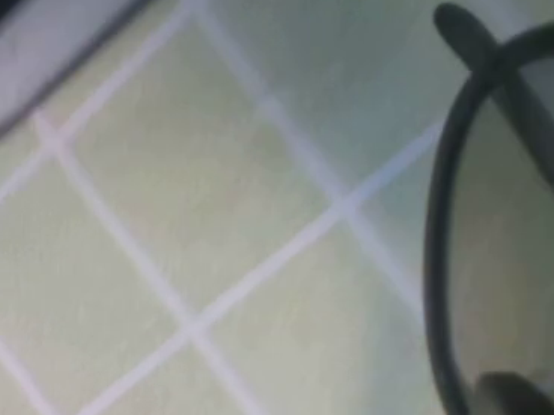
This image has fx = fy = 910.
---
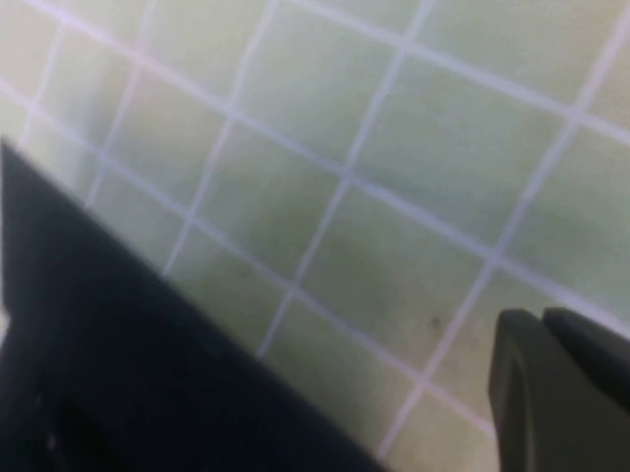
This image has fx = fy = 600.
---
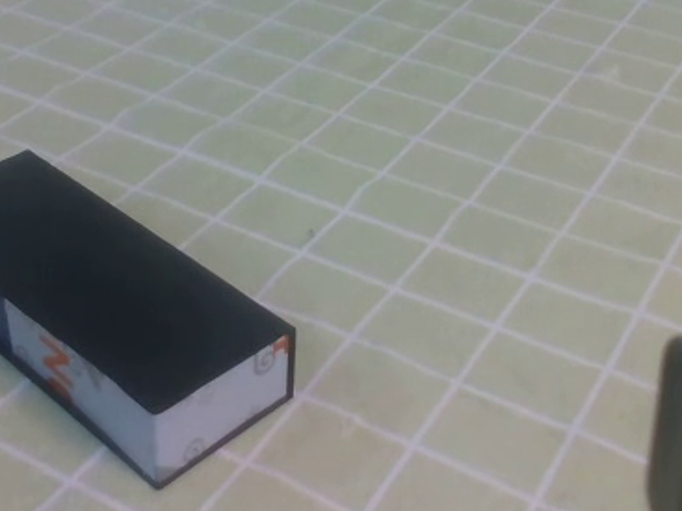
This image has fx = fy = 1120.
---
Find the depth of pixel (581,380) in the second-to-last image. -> Close to 8.5 centimetres.
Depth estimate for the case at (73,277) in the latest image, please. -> The camera is 44.9 centimetres from the case at (73,277) in the latest image.
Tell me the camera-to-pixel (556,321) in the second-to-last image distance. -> It's roughly 10.9 centimetres from the lens.
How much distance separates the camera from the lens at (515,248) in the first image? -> Close to 17.0 centimetres.
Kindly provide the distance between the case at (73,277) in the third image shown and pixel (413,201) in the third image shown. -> Roughly 19.7 centimetres in a straight line.
